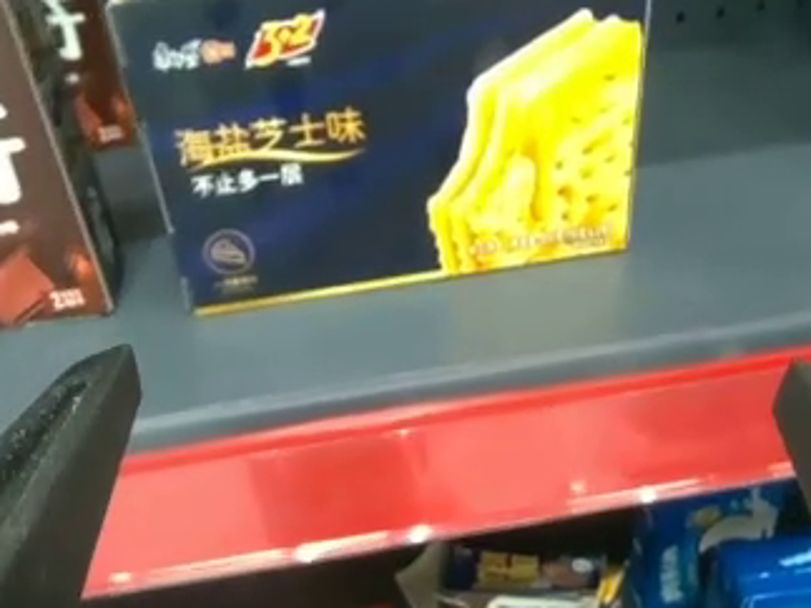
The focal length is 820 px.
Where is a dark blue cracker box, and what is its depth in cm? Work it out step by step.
Position in the image: (387, 106)
Edge pixels: (143, 143), (635, 126)
Size in the image = sqrt((635 - 143)^2 + (143 - 126)^2) = 492 px
Physical size ≈ 15.5 cm
Depth = focal length * physical size / size in the image = 820 * 15.5 / 492 = 25.8 cm
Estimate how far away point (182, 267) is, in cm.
27.1
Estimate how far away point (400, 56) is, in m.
0.239
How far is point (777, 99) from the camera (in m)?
0.411
